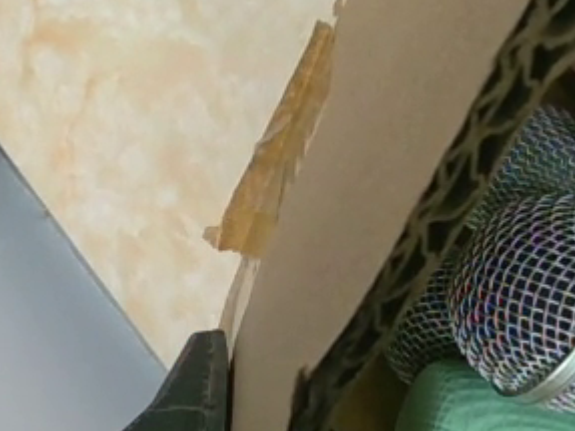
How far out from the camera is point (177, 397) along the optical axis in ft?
0.364

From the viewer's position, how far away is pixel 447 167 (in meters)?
0.068

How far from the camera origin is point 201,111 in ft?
1.574

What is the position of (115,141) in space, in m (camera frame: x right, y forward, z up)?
(-0.105, 0.522, 0.045)

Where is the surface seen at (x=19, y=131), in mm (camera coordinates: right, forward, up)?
(-180, 571, 56)

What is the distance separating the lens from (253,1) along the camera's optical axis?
0.445 m

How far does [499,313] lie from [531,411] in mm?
34

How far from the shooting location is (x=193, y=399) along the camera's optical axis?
0.111 meters

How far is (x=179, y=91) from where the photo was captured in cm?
48.5

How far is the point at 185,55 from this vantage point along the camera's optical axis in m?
0.478

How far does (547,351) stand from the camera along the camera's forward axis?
18.7cm

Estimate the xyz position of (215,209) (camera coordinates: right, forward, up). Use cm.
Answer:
(-4.1, 48.8, 0.3)

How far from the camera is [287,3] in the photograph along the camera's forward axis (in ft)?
1.422

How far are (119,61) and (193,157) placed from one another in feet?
0.247
